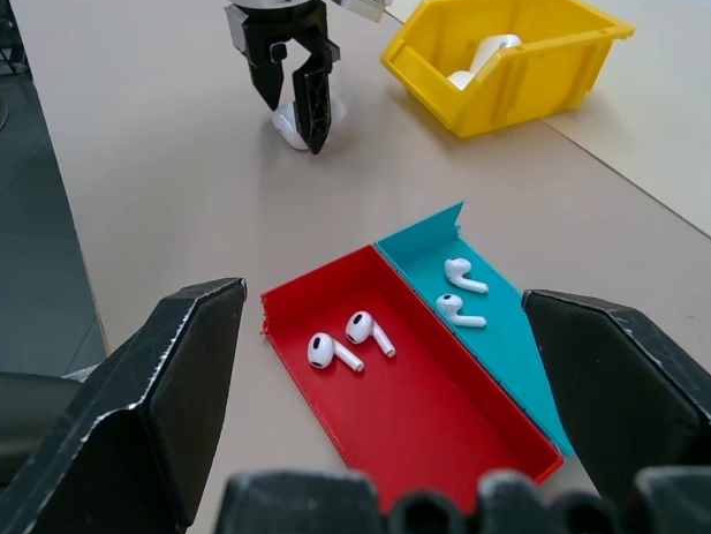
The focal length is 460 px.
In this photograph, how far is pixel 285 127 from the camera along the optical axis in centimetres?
36.6

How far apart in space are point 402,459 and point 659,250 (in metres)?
0.231

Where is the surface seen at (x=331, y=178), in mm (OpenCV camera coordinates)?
(-19, -69, 353)

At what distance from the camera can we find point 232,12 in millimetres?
319

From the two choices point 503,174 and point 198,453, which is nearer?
point 198,453

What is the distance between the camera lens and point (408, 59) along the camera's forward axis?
0.390 meters

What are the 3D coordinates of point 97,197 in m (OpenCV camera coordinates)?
(-0.190, -0.051, 0.332)

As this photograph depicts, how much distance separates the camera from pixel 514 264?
29.8cm

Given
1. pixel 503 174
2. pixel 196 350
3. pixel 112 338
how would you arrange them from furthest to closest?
pixel 503 174
pixel 112 338
pixel 196 350

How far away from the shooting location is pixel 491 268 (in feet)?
0.962

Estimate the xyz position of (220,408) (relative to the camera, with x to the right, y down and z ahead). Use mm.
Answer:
(-25, 26, 82)

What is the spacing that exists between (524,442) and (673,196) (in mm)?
255

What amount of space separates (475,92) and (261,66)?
0.161 metres

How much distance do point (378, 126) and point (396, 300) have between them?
0.199m

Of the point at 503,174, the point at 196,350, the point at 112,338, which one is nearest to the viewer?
the point at 196,350

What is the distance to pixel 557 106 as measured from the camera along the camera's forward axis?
40.8 cm

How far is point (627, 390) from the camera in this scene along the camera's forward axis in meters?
0.068

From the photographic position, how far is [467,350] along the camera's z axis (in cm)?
22.5

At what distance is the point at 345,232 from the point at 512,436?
0.167 metres

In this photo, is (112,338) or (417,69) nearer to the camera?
(112,338)

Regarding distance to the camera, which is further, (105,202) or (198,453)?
(105,202)

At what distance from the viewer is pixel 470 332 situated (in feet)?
0.860

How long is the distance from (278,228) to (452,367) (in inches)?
5.96
